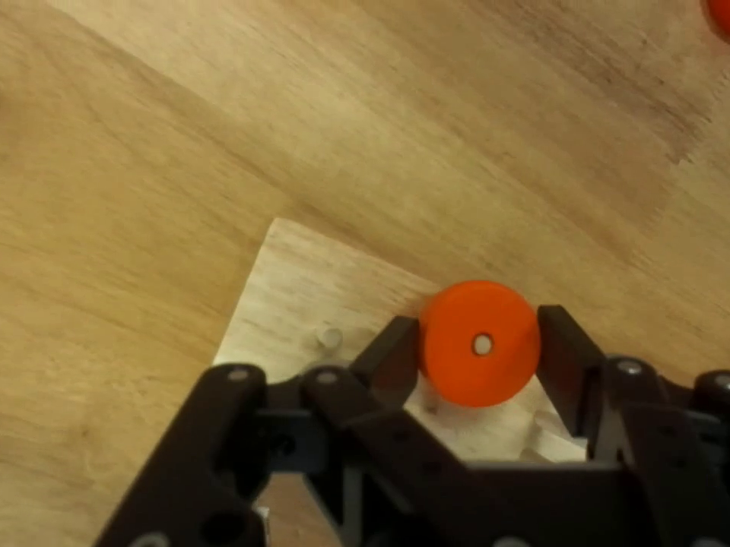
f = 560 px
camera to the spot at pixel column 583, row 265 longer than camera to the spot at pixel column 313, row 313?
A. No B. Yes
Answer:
B
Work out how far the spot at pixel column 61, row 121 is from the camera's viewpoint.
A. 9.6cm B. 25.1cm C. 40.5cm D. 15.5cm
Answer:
D
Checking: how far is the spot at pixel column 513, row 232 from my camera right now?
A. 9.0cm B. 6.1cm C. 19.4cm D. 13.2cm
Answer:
C
